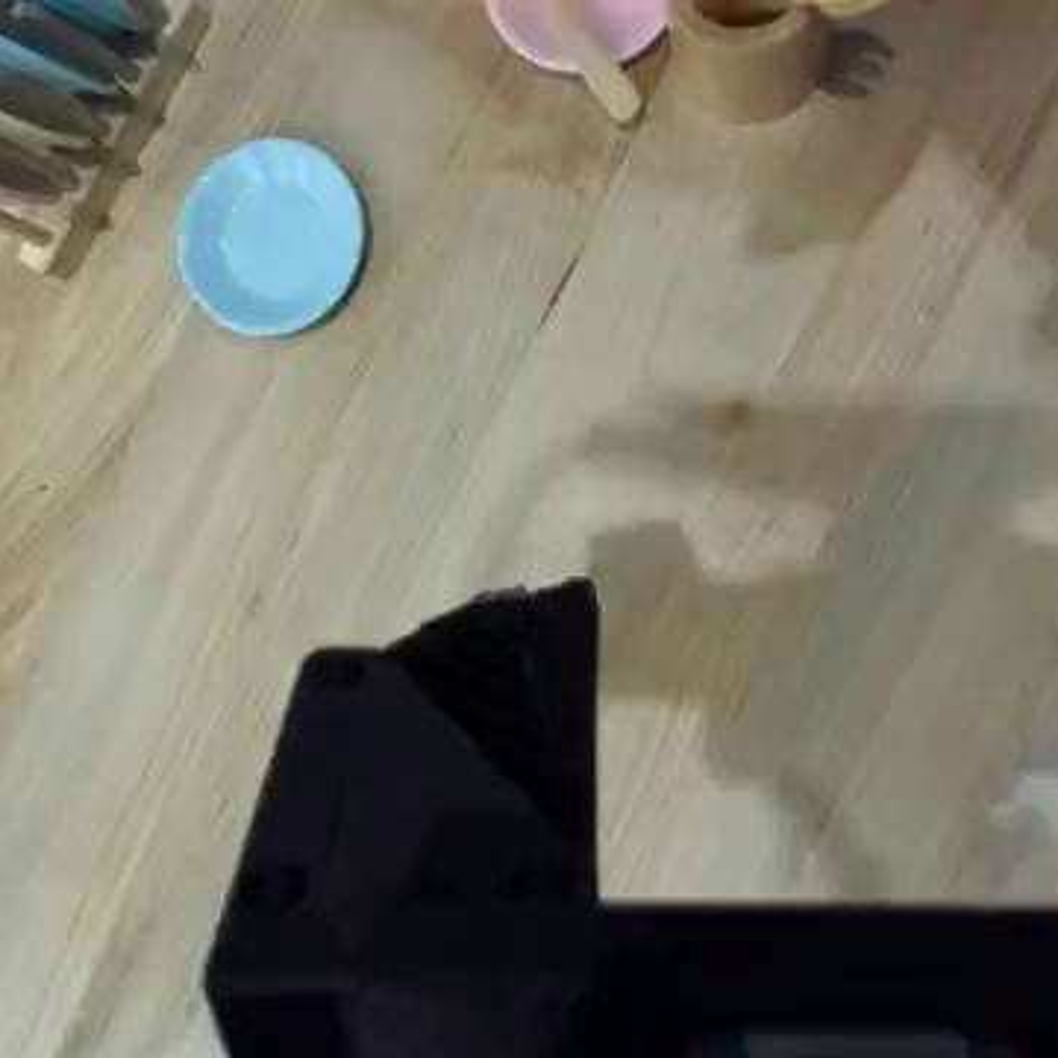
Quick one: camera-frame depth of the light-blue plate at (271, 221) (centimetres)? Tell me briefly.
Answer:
It's roughly 43.1 cm from the lens.
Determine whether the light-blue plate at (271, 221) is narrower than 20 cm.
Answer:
Yes.
